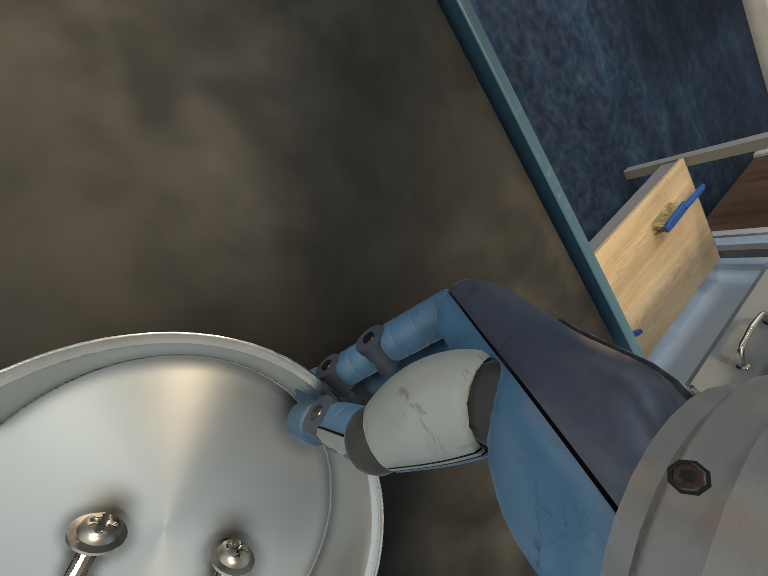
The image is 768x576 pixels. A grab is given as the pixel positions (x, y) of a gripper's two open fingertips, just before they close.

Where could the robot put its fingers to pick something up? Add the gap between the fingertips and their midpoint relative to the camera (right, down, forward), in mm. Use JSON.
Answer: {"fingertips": [[80, 565], [130, 476]], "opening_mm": 29, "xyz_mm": [-94, 78, 124]}

